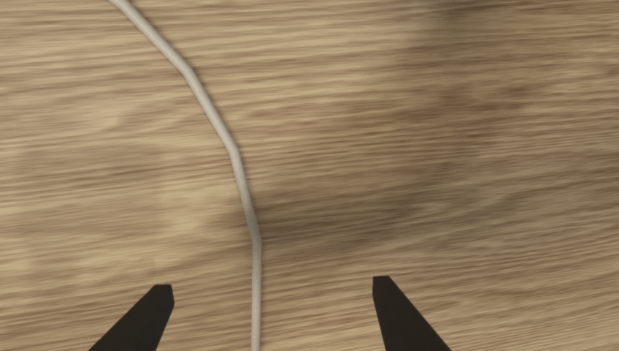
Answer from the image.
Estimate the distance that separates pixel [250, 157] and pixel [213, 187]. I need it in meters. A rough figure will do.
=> ~0.02 metres
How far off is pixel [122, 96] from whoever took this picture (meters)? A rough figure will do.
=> ~0.14 metres
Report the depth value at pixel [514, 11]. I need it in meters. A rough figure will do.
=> ~0.16 metres
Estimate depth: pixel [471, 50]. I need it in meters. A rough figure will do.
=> ~0.16 metres
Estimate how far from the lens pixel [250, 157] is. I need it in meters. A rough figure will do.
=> ~0.16 metres
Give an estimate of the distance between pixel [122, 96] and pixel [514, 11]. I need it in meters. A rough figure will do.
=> ~0.15 metres
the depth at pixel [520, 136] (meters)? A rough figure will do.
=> ~0.18 metres
